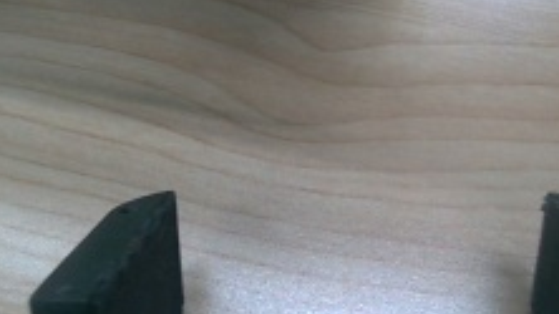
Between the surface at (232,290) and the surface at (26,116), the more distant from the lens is the surface at (26,116).
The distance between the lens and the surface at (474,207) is 4 in.
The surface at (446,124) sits 5 in from the camera.
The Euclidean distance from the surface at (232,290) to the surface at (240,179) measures 1 in.
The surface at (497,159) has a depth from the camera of 5 in.
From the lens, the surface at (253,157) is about 5 in away.
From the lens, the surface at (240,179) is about 5 in away.
